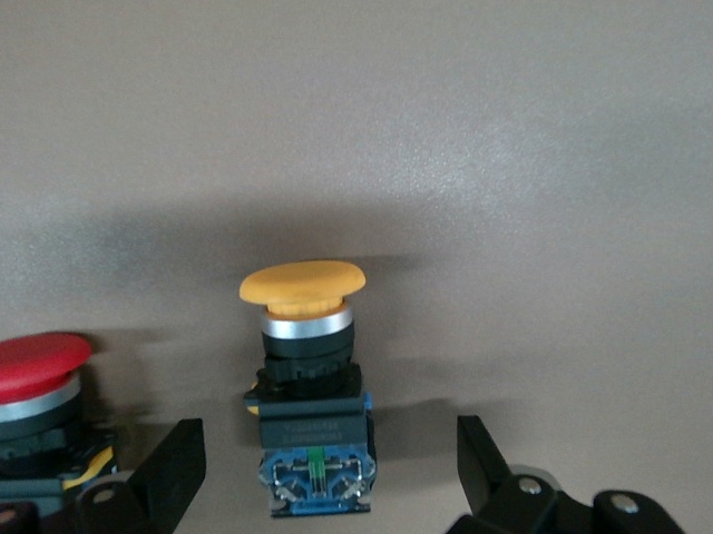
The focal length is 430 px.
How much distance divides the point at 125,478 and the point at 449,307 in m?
0.119

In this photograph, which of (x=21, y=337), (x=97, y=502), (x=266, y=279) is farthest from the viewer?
(x=21, y=337)

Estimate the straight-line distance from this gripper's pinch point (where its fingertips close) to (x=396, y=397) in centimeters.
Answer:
2.7

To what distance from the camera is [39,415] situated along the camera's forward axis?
5.42 inches

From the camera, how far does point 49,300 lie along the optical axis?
158 mm

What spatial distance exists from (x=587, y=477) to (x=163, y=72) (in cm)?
21.9

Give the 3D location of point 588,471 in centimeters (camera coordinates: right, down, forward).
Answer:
(9.0, 8.0, 16.8)

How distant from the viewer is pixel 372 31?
146 millimetres

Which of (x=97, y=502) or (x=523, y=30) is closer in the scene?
(x=97, y=502)

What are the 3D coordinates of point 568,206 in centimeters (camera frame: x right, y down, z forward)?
(7.6, -2.3, 15.5)

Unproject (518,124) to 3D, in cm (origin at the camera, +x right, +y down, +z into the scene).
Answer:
(5.6, -5.1, 15.1)

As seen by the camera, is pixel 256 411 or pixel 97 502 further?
pixel 256 411

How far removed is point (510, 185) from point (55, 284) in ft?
0.557

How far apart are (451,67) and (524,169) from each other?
1.72 inches

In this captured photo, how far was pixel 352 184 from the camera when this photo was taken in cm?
15.3

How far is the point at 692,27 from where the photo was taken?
0.147 meters

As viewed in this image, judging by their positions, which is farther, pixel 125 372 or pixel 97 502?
pixel 125 372

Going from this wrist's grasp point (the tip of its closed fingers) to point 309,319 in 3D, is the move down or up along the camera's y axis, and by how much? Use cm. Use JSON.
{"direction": "up", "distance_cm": 4.4}

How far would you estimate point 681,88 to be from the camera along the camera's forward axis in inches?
5.89

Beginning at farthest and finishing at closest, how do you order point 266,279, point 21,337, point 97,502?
point 21,337 → point 266,279 → point 97,502

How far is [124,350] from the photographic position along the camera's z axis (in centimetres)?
16.1

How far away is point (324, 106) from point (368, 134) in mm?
18

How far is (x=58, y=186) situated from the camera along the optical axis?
0.500 feet

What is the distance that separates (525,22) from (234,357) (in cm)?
15.8

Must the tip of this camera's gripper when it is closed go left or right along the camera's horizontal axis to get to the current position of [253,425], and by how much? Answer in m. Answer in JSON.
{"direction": "left", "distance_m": 0.030}

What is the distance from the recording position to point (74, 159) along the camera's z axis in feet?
0.496

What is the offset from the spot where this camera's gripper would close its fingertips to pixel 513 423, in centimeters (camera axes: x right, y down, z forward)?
(7.0, 0.0, 0.2)
